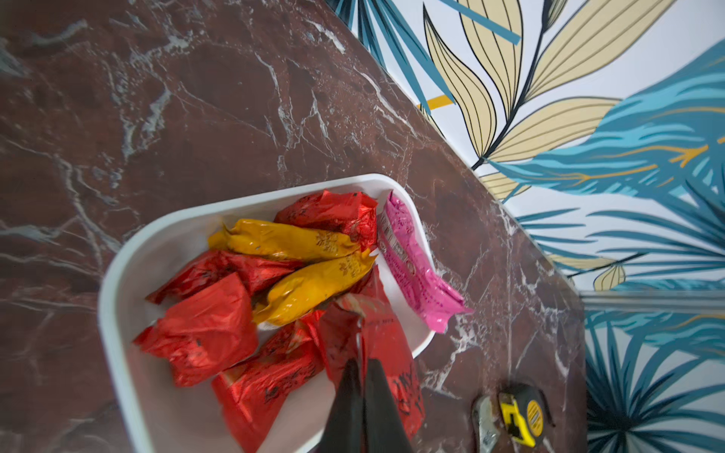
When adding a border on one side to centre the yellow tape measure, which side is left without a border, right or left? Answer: Left.
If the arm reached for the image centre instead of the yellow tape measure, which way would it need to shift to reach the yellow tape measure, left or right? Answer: Right.
